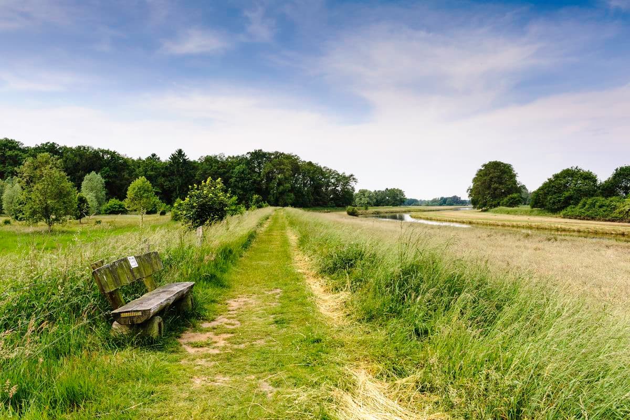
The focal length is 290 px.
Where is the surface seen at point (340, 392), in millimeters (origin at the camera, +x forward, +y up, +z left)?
(2881, -1828, -254)

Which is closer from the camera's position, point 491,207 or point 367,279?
point 367,279

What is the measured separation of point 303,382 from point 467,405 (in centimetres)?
157

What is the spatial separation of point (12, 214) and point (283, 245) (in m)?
30.6

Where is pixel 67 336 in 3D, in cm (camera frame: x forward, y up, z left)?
(336, -148, 288)

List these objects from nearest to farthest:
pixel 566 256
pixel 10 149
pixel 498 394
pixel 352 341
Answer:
1. pixel 498 394
2. pixel 352 341
3. pixel 566 256
4. pixel 10 149

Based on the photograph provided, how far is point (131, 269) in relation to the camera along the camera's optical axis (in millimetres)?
4523

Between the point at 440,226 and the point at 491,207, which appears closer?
the point at 440,226

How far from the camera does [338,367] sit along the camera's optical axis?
3344 mm

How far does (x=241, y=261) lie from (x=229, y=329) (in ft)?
16.3

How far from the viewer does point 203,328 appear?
4.60 meters

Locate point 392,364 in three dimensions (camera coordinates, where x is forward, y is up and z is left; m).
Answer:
(3.32, -1.78, -0.90)

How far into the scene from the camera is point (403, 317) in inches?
163

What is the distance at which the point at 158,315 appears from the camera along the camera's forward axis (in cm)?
410

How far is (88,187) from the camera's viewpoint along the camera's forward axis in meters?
54.8

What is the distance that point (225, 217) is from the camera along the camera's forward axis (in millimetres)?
15594

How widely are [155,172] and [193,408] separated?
87248 millimetres

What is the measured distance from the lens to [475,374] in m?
2.71

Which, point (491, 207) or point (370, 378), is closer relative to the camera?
point (370, 378)

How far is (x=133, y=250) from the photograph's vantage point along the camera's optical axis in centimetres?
557

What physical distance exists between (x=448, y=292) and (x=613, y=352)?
82.2 inches

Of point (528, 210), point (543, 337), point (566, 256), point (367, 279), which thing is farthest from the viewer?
point (528, 210)

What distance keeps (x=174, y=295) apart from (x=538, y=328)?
4.85 meters
